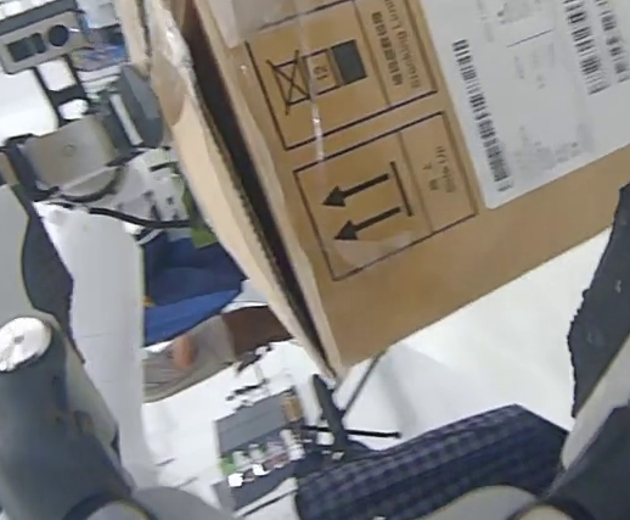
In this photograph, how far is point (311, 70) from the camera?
0.512 feet

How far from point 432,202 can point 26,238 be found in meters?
0.109

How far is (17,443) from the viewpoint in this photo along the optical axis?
7.5cm

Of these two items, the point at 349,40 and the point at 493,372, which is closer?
the point at 349,40

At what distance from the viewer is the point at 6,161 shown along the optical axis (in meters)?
0.372

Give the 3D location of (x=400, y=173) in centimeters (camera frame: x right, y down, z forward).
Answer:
(2.4, -2.5, 16.8)

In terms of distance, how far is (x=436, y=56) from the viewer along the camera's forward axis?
16.3cm

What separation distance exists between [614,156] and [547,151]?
0.086 ft

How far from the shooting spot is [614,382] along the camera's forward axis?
7.7 centimetres

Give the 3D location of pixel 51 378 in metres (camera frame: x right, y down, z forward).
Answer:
(-0.035, 0.015, 0.083)

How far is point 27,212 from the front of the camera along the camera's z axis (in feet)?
0.357

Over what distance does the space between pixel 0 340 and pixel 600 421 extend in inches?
3.25

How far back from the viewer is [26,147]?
1.266ft

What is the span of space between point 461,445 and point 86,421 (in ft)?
2.578

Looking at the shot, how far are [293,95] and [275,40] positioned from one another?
16mm

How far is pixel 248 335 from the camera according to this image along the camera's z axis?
107.40 inches

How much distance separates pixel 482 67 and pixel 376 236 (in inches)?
2.38

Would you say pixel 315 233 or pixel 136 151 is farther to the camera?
pixel 136 151

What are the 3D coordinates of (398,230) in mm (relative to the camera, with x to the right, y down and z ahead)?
(23, -9, 172)

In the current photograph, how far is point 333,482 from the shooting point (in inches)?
32.00
